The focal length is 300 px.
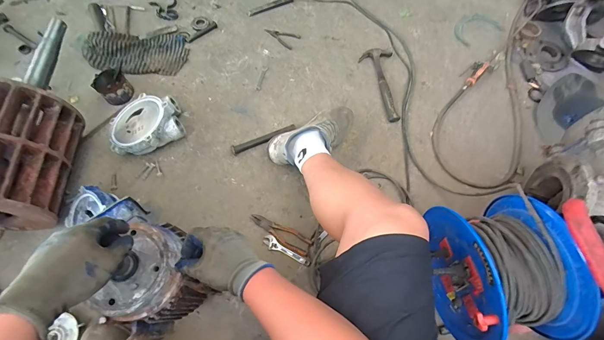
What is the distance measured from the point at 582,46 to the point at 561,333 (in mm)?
1041

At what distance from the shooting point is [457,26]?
1259 millimetres

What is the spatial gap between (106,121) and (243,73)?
0.519m

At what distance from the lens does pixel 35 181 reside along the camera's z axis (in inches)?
31.50

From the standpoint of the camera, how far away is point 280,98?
3.582 feet

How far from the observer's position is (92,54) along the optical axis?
3.959 feet

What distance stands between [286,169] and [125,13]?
41.23 inches

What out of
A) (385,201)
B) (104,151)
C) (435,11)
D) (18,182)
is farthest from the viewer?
(435,11)

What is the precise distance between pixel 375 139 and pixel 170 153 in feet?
2.234

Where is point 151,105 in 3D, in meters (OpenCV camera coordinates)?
(-0.492, -0.212, 0.993)

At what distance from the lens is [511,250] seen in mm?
583

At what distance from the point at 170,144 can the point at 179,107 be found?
14.5cm

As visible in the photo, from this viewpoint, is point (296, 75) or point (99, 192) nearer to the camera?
point (99, 192)

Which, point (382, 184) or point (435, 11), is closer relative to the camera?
point (382, 184)

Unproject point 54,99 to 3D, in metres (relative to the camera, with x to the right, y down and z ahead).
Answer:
(-0.712, -0.204, 0.875)

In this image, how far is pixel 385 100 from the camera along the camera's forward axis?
107.7 centimetres

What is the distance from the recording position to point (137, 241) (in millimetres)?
508

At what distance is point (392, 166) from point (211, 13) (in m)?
0.991

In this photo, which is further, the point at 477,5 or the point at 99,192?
the point at 477,5

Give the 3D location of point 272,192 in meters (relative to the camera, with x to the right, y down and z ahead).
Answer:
(-0.090, 0.070, 0.939)

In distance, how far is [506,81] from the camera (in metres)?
1.125

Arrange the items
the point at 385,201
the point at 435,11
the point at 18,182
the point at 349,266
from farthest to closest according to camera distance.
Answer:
the point at 435,11 > the point at 18,182 > the point at 385,201 > the point at 349,266

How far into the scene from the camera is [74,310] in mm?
807
